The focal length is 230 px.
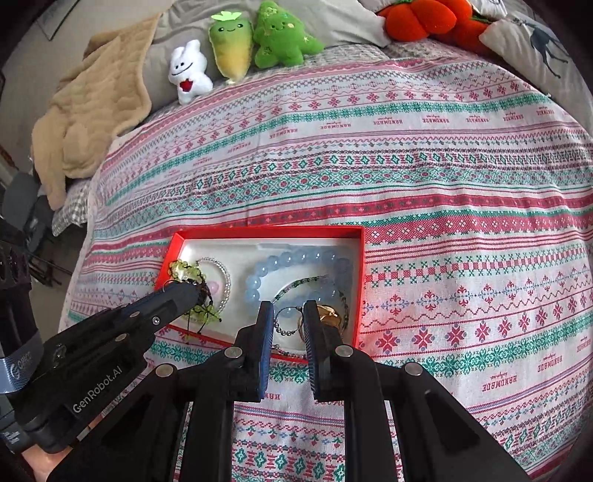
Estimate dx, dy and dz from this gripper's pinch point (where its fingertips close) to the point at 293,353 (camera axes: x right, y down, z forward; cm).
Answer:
(0.1, 2.8, 0.4)

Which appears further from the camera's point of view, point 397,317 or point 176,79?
point 176,79

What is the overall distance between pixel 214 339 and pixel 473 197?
0.930 feet

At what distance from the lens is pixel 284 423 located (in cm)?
15.4

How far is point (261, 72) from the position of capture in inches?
17.46

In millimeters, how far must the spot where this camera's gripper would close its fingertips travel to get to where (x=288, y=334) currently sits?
29

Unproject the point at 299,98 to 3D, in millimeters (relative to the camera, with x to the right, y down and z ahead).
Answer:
(15, -237, 296)

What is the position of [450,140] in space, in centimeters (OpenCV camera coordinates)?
(20.9, -14.3, 21.5)

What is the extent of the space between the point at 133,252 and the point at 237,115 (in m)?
0.28

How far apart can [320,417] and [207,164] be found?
1.185 feet

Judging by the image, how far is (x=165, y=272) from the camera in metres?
0.20

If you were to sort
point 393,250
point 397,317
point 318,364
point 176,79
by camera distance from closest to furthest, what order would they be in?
point 318,364, point 397,317, point 393,250, point 176,79

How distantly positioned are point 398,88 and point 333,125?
0.13 meters

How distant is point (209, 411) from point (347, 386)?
43 mm

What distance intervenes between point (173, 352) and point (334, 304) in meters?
0.19

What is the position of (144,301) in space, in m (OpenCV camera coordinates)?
(-0.093, 0.033, 0.121)

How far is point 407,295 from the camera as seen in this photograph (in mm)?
171

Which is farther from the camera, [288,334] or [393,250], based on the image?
[393,250]

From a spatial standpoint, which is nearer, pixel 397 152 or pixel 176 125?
pixel 397 152

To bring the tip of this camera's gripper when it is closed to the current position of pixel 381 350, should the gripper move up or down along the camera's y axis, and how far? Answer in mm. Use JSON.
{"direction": "down", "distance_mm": 41}

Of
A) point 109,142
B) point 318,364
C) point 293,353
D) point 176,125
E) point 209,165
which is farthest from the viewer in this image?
point 109,142

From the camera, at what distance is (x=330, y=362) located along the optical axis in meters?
0.07

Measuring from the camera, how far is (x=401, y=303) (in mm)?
170

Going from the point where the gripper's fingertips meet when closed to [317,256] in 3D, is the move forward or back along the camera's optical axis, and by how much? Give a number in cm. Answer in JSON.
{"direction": "forward", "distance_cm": 4.0}

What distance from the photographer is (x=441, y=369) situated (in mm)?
132

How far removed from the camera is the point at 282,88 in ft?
1.00

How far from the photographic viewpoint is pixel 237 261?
7.70 inches
